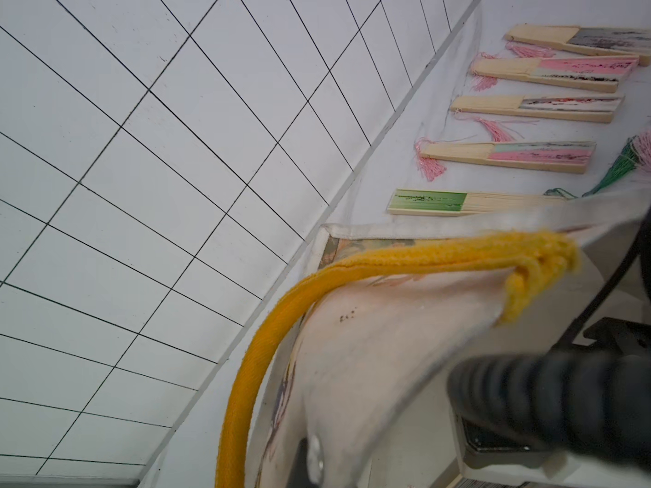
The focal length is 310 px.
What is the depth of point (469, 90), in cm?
46.8
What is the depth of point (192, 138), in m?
0.409
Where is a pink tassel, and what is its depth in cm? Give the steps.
Location: (524, 50)
Endpoints: (505, 47), (554, 55)
Span in the image = √((554 - 505)² + (55 - 47)²) = 50 px
Real span ≈ 6.9 cm
Distance from the camera = focal length × real span / span in the image = 310 × 6.9 / 50 = 42.8 cm
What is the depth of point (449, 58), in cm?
52.9
